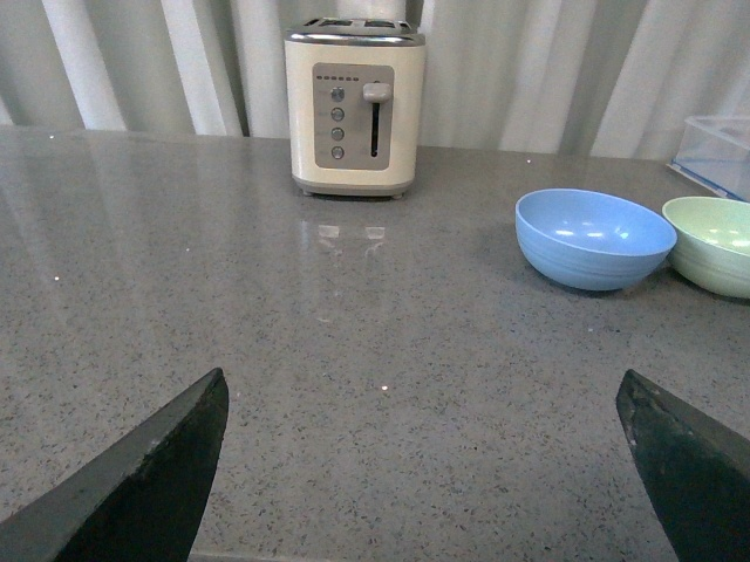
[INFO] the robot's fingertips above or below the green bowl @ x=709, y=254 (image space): below
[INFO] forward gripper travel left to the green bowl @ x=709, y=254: 0.269 m
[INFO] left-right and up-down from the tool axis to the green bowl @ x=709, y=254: right by 0.270 m and down by 0.099 m
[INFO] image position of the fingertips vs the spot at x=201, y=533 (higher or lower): higher
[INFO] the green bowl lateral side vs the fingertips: right
